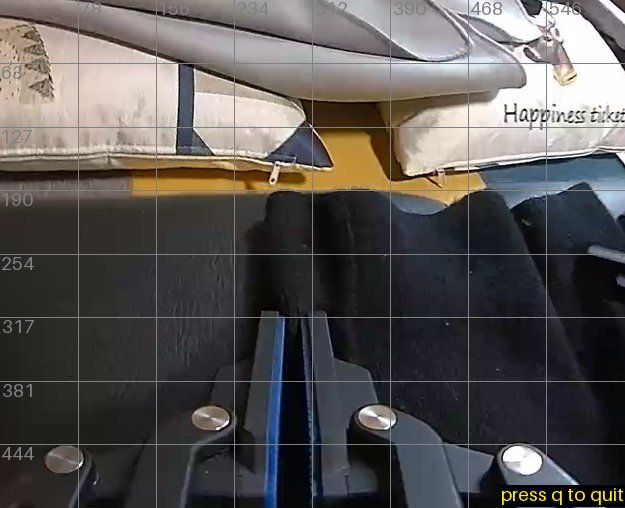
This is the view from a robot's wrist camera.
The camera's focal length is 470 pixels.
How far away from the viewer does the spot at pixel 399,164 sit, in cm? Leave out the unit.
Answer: 46.6
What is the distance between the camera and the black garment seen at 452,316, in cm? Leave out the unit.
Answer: 15.5
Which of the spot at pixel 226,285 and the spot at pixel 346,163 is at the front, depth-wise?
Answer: spot at pixel 226,285
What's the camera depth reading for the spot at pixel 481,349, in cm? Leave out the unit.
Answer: 14.9
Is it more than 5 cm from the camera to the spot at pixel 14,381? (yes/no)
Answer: Yes.
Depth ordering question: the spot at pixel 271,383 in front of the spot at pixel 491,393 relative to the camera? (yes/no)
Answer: Yes.
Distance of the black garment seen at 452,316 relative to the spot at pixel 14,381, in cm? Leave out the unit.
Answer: 13.8
